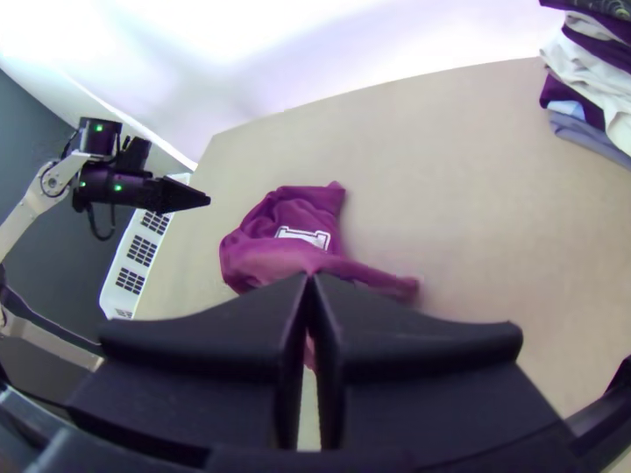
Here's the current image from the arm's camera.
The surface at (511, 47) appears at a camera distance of 0.346 m.
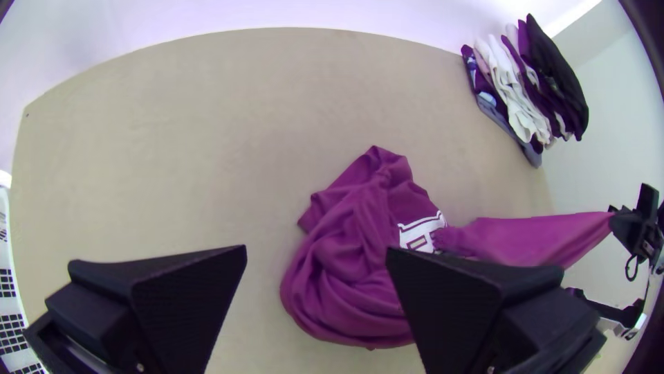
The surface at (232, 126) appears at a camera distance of 0.242 m.
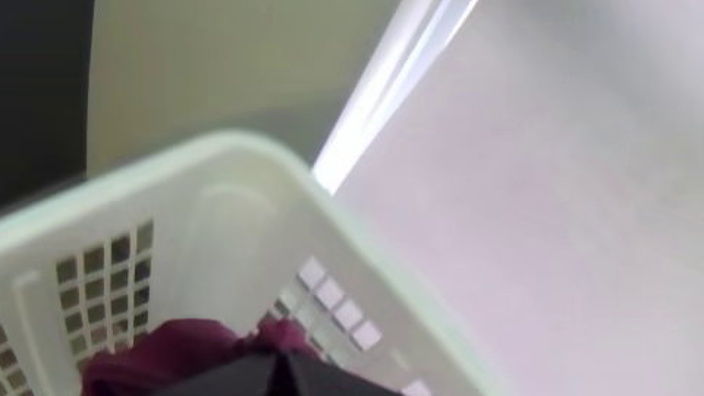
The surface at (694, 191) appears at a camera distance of 0.343 m.
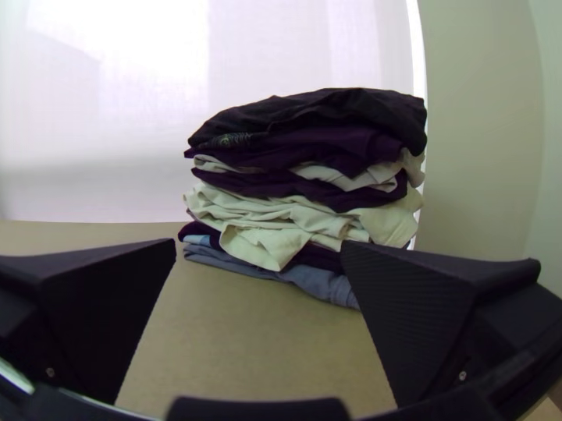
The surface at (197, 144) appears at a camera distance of 0.365 m.
